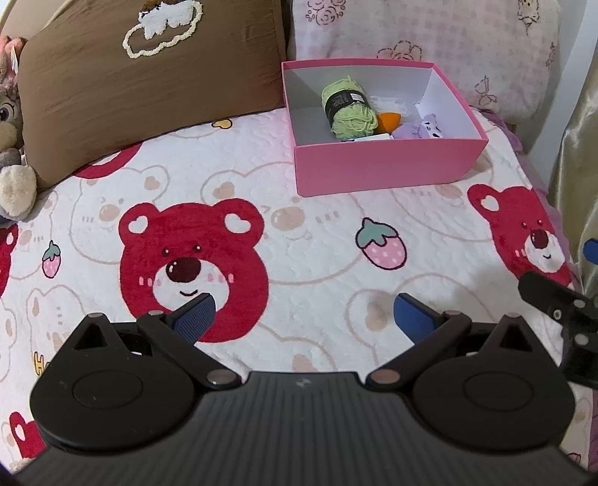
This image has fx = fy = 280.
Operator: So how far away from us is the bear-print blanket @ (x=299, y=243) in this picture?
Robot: Around 13.1 inches
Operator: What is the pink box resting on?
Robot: It is resting on a bed with a white cover printed with red bear faces.
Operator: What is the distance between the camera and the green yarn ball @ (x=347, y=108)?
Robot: Around 14.1 inches
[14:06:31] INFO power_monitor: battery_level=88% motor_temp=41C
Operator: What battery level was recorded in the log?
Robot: The recorded battery level was 88%.
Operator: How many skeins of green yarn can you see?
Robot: There is one skein of green yarn.
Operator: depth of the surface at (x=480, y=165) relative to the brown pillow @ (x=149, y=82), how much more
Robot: Around 2.3 inches
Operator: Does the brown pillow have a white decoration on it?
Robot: Yes, it does.
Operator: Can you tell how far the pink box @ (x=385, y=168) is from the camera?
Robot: Around 13.1 inches
